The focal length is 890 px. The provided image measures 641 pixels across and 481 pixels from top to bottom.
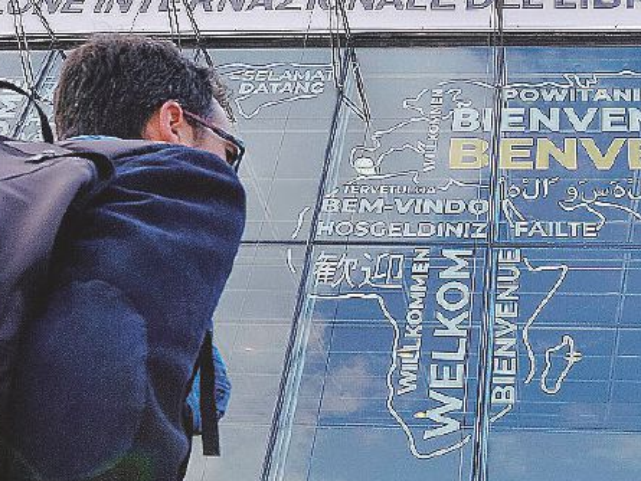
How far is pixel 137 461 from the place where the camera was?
33.2 inches

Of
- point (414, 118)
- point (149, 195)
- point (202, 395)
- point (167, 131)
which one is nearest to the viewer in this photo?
point (149, 195)

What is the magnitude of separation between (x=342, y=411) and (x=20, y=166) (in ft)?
23.4

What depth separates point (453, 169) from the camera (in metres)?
9.25

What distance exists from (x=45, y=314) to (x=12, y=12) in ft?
35.5

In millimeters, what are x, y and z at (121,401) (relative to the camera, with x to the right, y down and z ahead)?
(-172, 146, 827)

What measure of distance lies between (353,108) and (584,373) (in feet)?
13.1

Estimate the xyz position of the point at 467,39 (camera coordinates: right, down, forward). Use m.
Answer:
(1.70, -2.25, 10.21)

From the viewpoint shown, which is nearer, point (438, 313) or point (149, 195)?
point (149, 195)

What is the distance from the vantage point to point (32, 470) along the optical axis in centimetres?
79

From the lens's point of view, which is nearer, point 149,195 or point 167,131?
point 149,195

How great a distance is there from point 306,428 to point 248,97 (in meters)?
3.98

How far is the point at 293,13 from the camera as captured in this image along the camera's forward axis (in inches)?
415

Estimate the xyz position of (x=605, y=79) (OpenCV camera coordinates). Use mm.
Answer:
(3144, -1765, 9611)

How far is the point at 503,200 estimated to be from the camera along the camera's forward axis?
350 inches

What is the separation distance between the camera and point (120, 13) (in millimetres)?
10850

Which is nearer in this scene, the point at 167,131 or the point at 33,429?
the point at 33,429

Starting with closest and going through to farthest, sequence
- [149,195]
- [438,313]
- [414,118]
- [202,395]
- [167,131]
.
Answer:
[149,195], [202,395], [167,131], [438,313], [414,118]

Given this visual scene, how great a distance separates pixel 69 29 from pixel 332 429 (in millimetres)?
5744

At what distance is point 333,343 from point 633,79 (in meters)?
4.43

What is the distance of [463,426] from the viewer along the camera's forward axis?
7.54 meters

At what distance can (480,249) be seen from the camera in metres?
8.55

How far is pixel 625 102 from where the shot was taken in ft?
30.8
